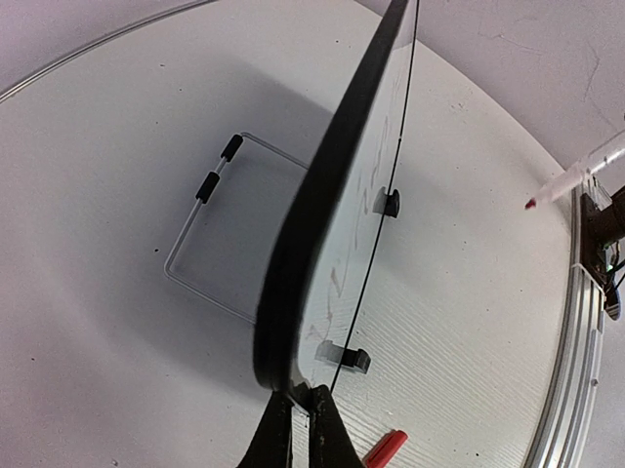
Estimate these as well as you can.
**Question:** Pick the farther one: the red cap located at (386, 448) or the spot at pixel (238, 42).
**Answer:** The spot at pixel (238, 42)

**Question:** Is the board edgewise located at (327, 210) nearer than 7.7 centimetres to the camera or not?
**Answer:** Yes

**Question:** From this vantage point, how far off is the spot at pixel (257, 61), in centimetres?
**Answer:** About 39.1 centimetres

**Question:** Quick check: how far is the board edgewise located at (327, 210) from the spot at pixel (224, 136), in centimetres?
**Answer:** About 29.5 centimetres

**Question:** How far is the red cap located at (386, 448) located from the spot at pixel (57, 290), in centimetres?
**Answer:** About 28.6 centimetres

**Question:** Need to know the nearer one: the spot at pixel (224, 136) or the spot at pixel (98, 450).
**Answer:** The spot at pixel (98, 450)

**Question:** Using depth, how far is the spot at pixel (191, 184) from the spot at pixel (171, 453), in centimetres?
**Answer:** About 22.0 centimetres

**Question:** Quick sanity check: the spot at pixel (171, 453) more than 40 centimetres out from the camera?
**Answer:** No

